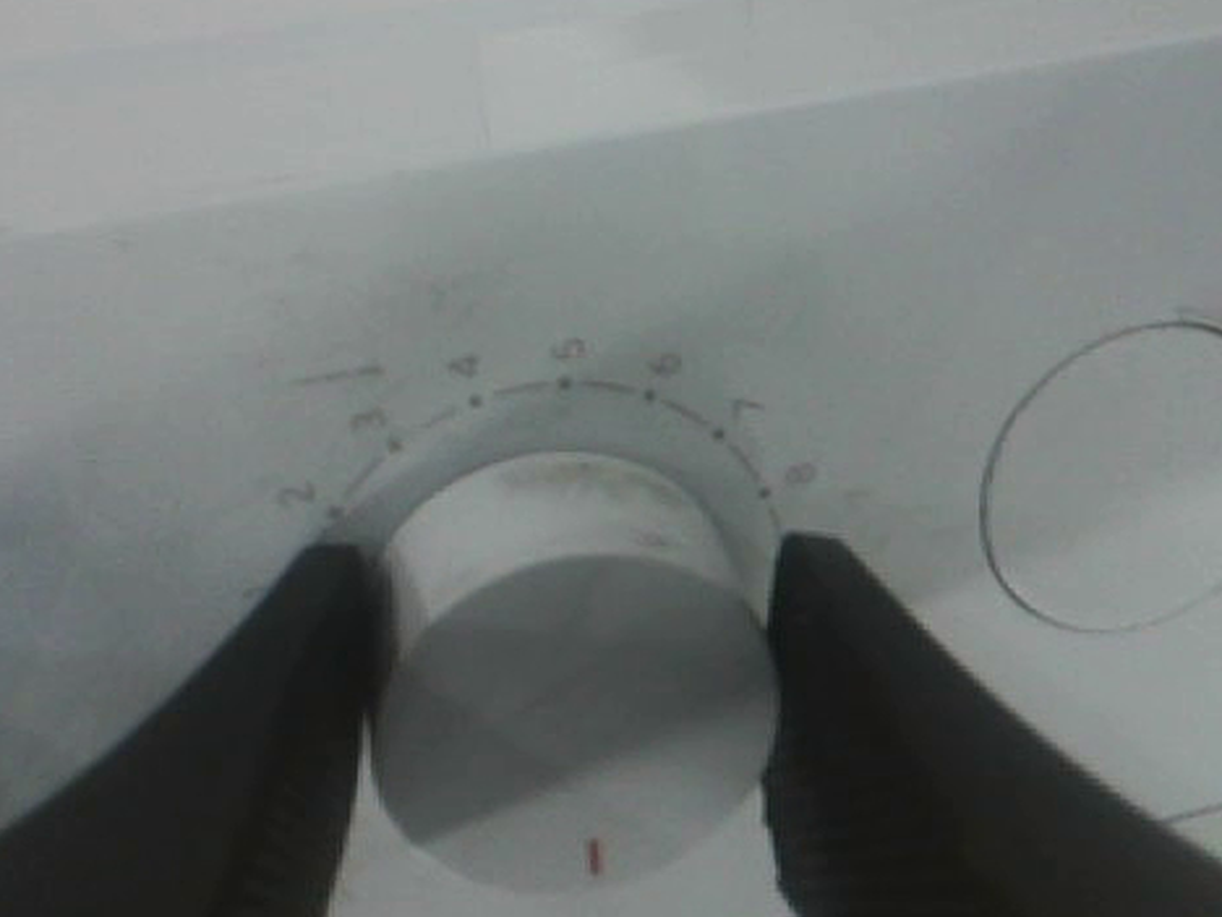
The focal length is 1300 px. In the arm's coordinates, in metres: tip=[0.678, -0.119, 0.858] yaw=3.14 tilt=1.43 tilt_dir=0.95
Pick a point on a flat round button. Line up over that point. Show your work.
Flat round button: at (1131, 474)
Spot straight below the gripper: (559, 646)
Error right in the picture ≈ -0.003 m
Error up in the picture ≈ -0.010 m, after correcting for the viewing angle (in raw pixels, the point is above the landing spot)
Picture right, in the arm's axes = (cos(yaw), sin(yaw)) = (cos(3.14), sin(3.14)) = (-1.000, 0.002)
Picture up, in the arm's axes = (-sin(yaw), cos(yaw)) = (-0.002, -1.000)
Move = error right × picture right + error up × picture up = -0.003 × (-1.000, 0.002) + (-0.010) × (-0.002, -1.000) = (0.003, 0.010) m
New position = tip + move = (0.678, -0.119) + (0.003, 0.010) = (0.681, -0.109) m
Length of the move = √(0.003² + 0.010²) = 0.010 m
Lined up before moving (within 0.02 m)? 0.010 < 0.02, so yes
